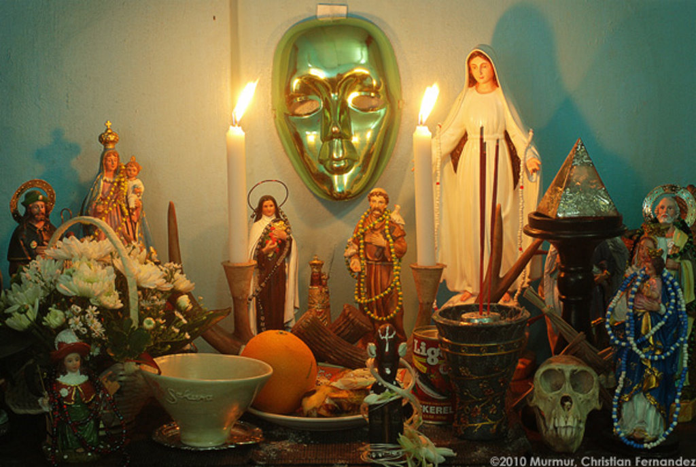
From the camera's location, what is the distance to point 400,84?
1.77 m

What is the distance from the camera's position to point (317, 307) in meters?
1.63

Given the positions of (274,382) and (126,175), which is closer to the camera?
(274,382)

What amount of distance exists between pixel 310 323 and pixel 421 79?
0.66 meters

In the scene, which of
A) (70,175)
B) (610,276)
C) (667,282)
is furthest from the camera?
(70,175)

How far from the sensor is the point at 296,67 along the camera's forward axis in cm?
174

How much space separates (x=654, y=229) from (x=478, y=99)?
0.56m

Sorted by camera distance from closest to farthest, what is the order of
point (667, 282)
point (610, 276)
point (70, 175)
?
point (667, 282) → point (610, 276) → point (70, 175)

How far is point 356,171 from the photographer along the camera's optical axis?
175 cm

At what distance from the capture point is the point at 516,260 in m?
1.63

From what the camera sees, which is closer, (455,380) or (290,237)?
(455,380)

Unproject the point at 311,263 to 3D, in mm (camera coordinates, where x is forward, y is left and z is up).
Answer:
(1643, 74, -61)

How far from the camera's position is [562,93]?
175cm

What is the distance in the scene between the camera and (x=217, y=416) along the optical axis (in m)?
1.15

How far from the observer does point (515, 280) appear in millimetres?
1547

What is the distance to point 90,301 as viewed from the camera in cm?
118

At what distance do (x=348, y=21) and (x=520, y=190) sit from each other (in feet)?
1.72

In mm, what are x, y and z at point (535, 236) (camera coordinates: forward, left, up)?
(1263, -293, -5)

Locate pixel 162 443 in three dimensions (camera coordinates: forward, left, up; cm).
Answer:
(118, 27, -31)

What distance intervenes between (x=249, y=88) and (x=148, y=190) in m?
0.46

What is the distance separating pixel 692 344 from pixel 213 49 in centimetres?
114

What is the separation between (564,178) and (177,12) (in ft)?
3.16

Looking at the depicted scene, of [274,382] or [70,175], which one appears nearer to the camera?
[274,382]
